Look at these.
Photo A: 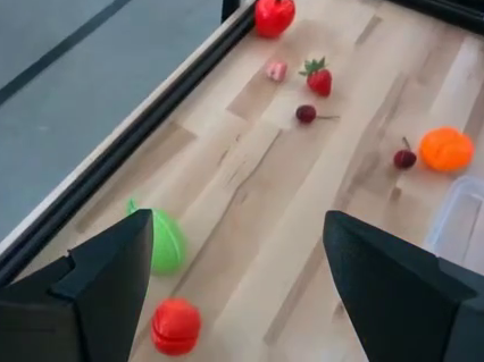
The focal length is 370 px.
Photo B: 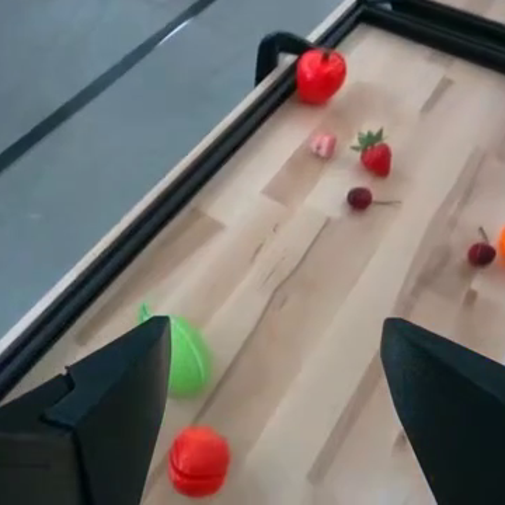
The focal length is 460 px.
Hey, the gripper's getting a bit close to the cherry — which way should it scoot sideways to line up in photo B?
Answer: Right
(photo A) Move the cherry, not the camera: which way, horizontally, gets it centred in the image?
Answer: Left
